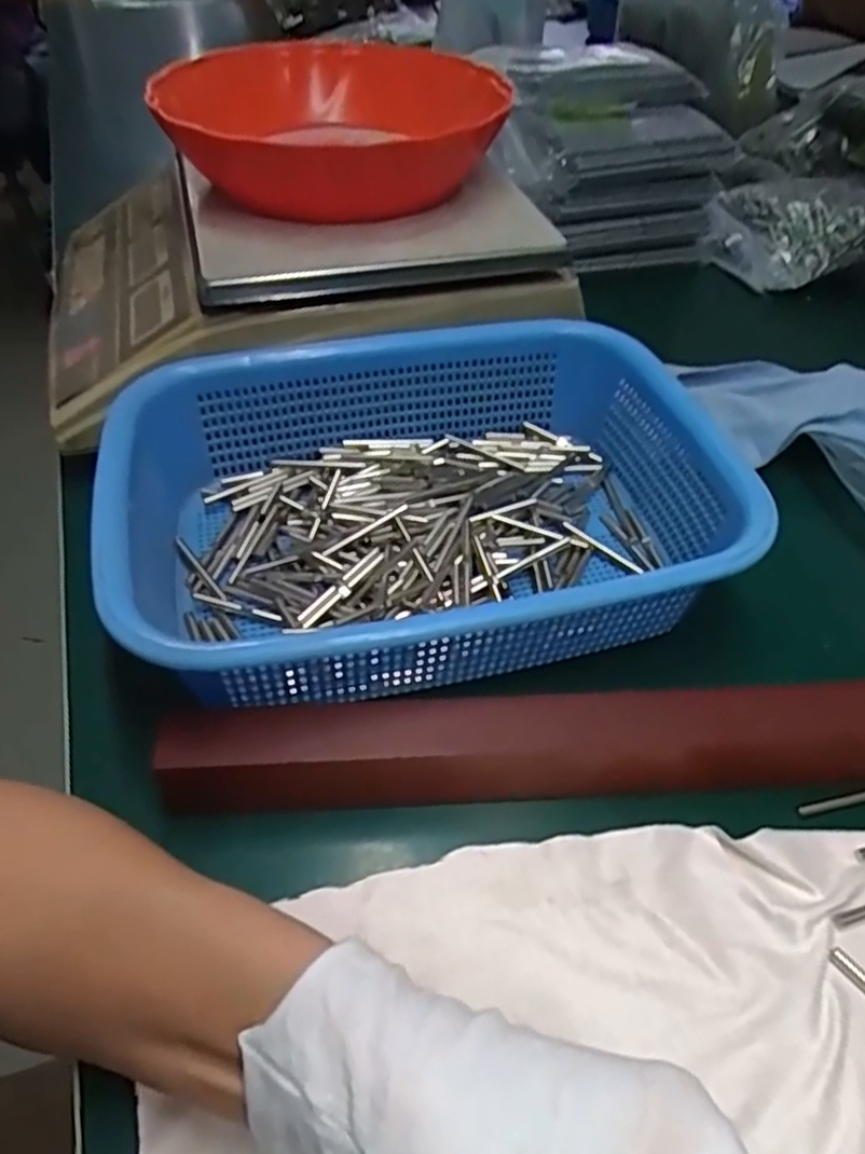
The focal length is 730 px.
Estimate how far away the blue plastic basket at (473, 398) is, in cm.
35.8
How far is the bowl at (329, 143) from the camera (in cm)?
46.5
